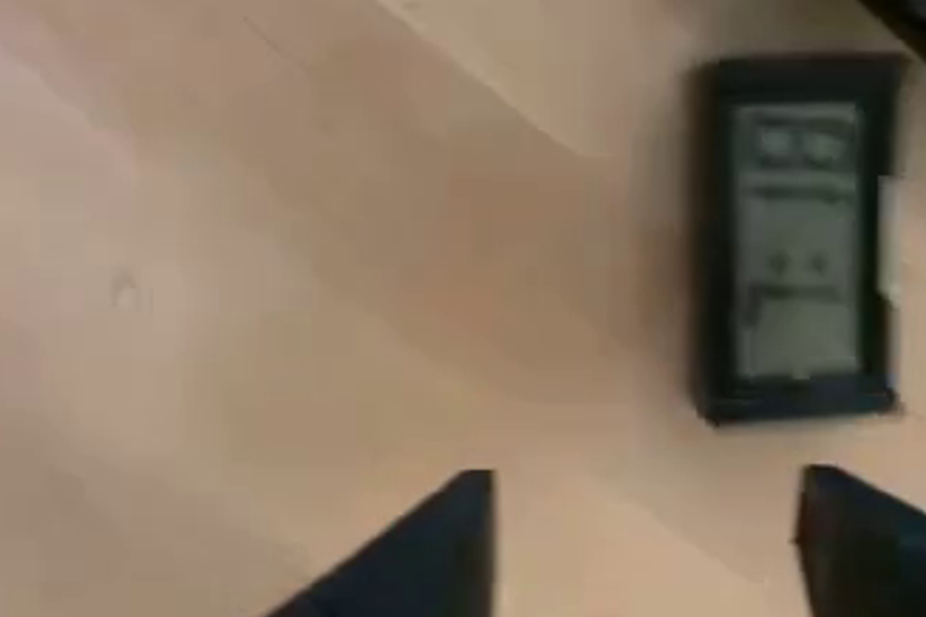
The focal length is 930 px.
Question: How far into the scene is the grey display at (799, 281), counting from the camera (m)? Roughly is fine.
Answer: 0.16 m

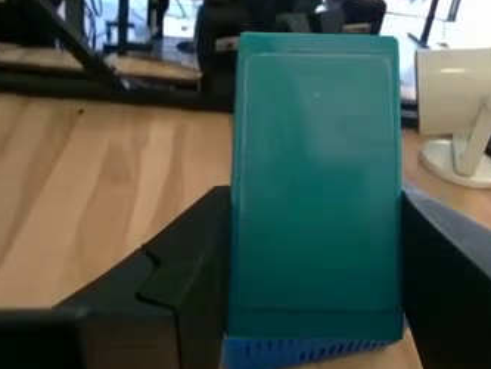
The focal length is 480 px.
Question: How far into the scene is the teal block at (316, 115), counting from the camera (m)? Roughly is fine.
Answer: 0.10 m

